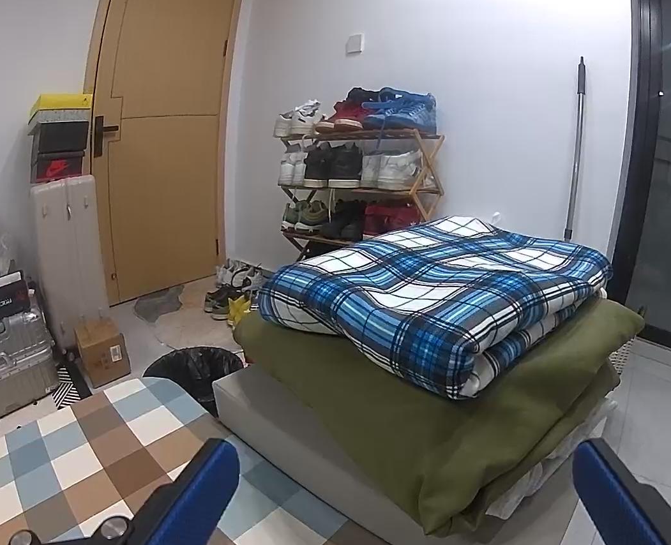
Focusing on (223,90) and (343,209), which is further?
(223,90)

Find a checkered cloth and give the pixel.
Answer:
(54, 471)

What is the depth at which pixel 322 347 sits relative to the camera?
287 mm

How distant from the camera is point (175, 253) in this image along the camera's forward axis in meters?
2.127

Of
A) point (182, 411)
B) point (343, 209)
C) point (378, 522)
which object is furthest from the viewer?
point (343, 209)

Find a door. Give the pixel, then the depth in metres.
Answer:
(163, 120), 1.889 metres

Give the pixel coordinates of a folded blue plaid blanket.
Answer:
(437, 293)

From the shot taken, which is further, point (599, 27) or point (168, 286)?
point (168, 286)

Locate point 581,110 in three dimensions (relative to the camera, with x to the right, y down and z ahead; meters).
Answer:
(0.712, -0.531, 0.961)

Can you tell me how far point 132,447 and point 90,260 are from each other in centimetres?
124.5

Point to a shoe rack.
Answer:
(361, 178)

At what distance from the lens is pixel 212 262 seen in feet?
7.656

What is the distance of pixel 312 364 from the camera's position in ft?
0.930

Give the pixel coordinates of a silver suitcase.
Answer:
[0,363]

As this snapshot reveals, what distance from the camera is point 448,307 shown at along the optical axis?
0.202 m

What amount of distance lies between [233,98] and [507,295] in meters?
2.336

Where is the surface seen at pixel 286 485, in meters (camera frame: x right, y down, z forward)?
(-0.053, 0.201, 0.336)

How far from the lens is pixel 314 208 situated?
154.6 centimetres

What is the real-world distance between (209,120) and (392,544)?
2291 millimetres

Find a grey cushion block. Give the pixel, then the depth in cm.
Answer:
(341,471), 29.6 cm

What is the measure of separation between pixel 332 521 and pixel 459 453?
0.177 meters

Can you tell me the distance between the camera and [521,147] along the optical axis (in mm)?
1132

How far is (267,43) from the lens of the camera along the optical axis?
1944mm
